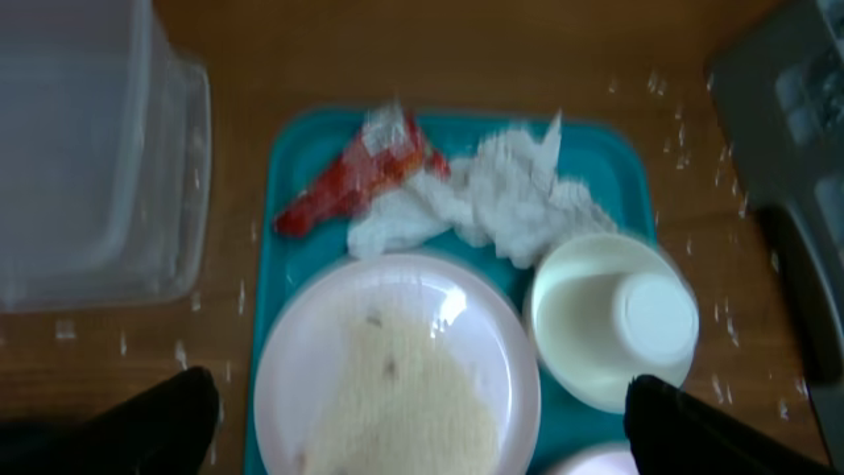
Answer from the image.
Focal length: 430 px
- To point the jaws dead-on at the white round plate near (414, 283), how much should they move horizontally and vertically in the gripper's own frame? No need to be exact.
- left 1 centimeter; down 9 centimeters
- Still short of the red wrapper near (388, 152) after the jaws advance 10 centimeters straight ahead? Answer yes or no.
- yes
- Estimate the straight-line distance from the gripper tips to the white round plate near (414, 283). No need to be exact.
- about 21 centimeters
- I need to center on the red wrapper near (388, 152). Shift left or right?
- left
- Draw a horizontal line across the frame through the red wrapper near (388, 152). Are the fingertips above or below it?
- below
